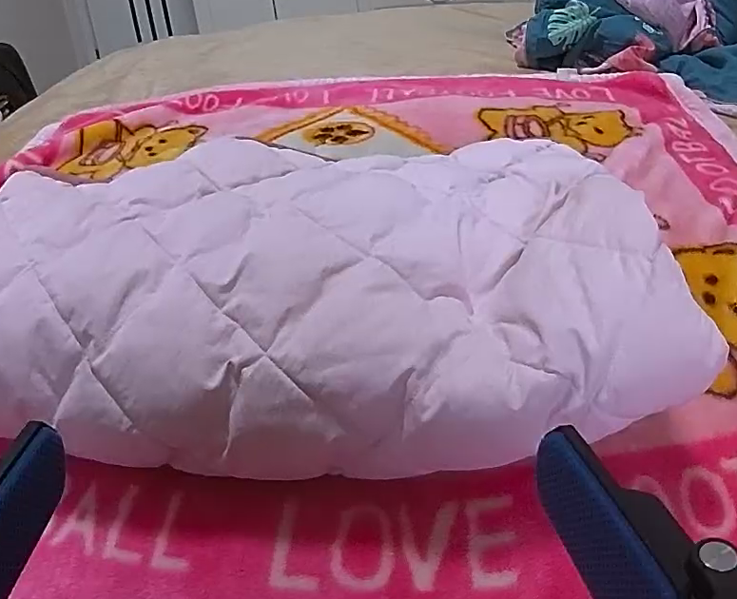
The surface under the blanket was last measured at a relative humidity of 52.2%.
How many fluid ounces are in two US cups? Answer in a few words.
16 fluid ounces
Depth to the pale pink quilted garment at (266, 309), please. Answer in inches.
11.0
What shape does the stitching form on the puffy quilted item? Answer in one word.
Diamond
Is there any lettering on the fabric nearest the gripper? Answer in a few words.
Yes, there is.
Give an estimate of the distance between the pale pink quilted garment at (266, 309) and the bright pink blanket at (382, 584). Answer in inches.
5.6
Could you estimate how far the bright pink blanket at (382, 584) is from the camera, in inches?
9.7
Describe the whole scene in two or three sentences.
A puffy, pale pink quilted item lies on a bright pink blanket decorated with yellow cartoon animals and lettering. The blanket is spread over a beige surface, with a crumpled teal and pink patterned fabric in the far right corner. Two dark blue and black gripper fingers reach in from the bottom of the view.
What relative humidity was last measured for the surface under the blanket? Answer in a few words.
52.2%
